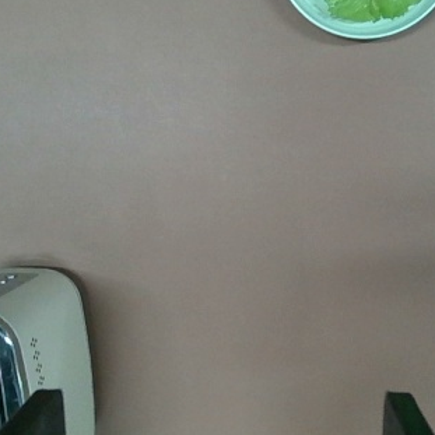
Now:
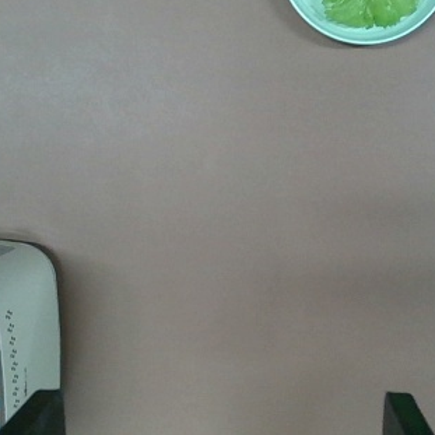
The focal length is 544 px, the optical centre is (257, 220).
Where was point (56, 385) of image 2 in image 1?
[90, 408]
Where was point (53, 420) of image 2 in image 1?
on the gripper
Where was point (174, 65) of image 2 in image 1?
[180, 78]
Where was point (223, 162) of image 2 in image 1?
[237, 172]
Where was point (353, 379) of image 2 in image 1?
[390, 384]
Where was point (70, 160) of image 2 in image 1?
[86, 182]
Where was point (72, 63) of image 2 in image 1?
[80, 86]
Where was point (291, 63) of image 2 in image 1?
[299, 65]
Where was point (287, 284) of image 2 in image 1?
[313, 291]
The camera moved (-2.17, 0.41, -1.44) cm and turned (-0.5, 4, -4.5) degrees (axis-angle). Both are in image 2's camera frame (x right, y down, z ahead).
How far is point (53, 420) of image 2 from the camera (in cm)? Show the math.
Match in image 1: it moves with the camera, so can't triangulate
Depth by eye ≈ 14.4 cm
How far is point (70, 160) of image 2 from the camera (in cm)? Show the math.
Match in image 1: (86, 182)
Lens distortion: small
Corrected for the turn = (86, 182) rotated by (0.5, -4, 4.5) degrees = (47, 161)
Parallax in x = 47 - 70 = -23 px
Pixels from centre = 47 - 257 = -210 px
Depth = (focal length × move right - pixels from centre × move ahead) / parallax = (544 × (-2.17) - (-210) × (-1.44)) / (-23) = (-1180.48 - 302.4) / (-23) = -1482.88 / (-23) = 64.5 cm
